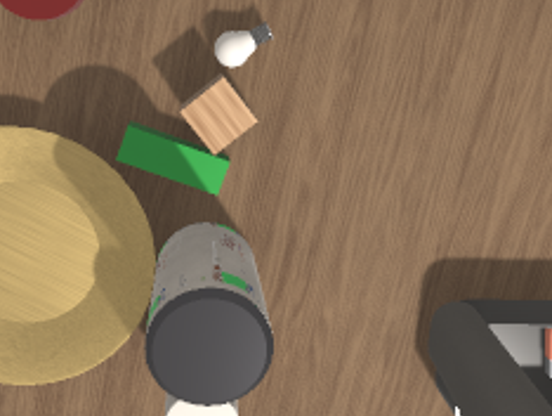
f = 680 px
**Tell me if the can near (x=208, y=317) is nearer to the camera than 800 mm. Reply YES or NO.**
YES

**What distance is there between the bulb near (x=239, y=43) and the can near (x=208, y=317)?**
166 mm

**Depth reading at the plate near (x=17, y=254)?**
438 mm

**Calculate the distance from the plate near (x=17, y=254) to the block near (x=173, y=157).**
124 mm

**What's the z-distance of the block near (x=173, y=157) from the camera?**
417 mm

